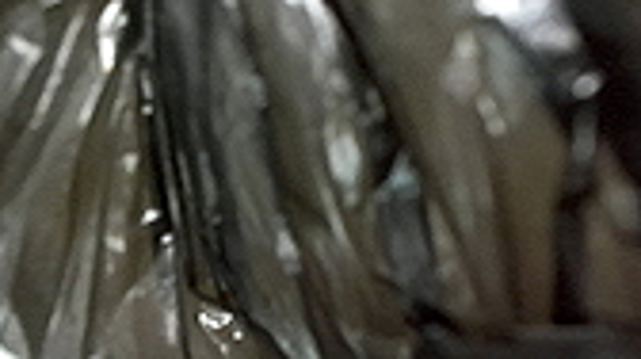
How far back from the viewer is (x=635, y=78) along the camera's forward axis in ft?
0.297
